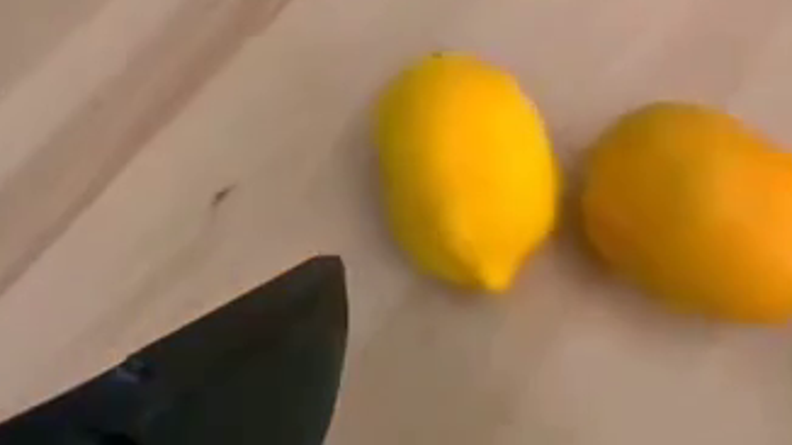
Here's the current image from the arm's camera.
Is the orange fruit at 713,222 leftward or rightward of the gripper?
Right

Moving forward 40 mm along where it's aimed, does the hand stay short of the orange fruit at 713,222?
Yes

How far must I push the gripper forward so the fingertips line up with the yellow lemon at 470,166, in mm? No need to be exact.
104 mm

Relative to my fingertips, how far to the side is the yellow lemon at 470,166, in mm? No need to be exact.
22 mm left

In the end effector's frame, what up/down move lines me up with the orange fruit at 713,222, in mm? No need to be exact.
32 mm down

